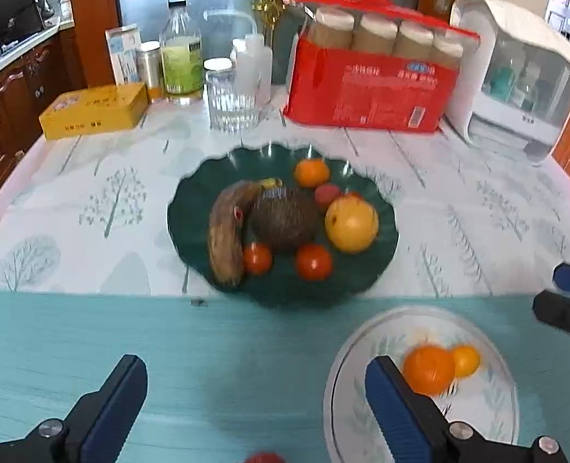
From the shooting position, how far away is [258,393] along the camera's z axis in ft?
0.798

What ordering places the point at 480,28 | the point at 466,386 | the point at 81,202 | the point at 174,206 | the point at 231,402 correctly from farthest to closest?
the point at 480,28 → the point at 81,202 → the point at 174,206 → the point at 466,386 → the point at 231,402

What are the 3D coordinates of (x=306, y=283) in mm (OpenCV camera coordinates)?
(20, 48, 312)

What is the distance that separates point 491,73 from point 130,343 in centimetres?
77.0

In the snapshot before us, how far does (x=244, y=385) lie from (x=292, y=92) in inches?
16.90

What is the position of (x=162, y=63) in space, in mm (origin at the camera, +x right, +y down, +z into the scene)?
(-209, -307, 522)

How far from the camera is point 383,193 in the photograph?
17.04 inches

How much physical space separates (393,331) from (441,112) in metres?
0.431

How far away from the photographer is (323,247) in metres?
0.346

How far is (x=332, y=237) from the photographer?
0.328 m

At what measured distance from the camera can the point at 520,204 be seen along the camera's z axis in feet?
1.554

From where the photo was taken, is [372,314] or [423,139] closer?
[372,314]

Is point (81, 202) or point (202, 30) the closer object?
point (81, 202)

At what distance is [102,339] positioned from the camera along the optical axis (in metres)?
0.256

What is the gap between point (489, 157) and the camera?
56.3cm

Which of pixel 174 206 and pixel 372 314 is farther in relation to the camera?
pixel 174 206

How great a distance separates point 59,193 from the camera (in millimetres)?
383

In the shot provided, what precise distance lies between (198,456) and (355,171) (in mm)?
357

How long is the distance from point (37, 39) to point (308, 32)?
1769mm

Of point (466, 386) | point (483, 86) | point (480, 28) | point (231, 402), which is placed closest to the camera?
point (231, 402)

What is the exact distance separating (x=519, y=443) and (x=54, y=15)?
8.682 feet

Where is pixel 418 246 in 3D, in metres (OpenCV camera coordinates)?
(0.156, 0.014, 0.373)

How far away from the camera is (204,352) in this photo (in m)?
0.262
